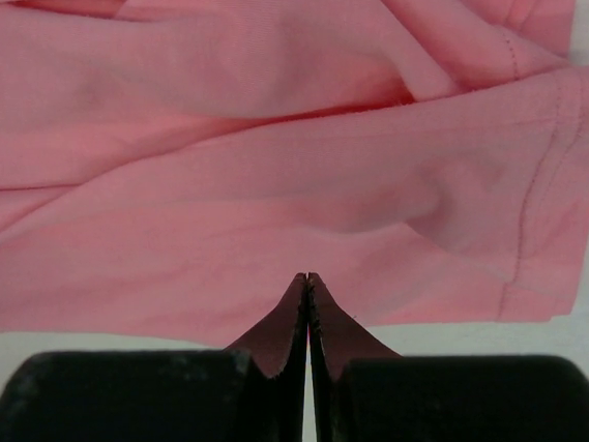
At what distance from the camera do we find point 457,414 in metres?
0.03

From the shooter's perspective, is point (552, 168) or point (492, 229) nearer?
point (552, 168)

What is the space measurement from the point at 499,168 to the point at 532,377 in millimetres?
116

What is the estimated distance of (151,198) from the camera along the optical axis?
183 millimetres

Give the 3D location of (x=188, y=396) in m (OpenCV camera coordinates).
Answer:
(-0.008, 0.013, 0.031)

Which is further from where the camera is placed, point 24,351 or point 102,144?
point 24,351

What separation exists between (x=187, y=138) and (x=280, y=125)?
0.151 ft

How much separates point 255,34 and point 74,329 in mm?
219

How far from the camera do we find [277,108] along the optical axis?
0.14 metres

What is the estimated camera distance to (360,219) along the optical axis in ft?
0.57

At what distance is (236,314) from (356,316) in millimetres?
66

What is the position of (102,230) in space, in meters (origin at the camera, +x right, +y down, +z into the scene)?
(-0.096, 0.005, 0.208)

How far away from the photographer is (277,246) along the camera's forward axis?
0.20 meters

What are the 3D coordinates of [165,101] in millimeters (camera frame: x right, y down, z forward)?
(-50, -46, 160)

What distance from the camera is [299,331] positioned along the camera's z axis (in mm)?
93

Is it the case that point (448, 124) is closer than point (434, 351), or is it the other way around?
point (448, 124)

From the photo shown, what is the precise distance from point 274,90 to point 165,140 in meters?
0.06

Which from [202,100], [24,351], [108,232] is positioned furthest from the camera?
[24,351]

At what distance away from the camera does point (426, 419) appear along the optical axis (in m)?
0.03

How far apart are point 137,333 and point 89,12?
17.6 cm

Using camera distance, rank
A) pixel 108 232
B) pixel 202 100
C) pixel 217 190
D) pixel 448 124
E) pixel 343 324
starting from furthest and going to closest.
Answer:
pixel 108 232 → pixel 217 190 → pixel 202 100 → pixel 448 124 → pixel 343 324

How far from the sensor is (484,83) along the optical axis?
4.69 inches

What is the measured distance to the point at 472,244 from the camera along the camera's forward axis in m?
0.16
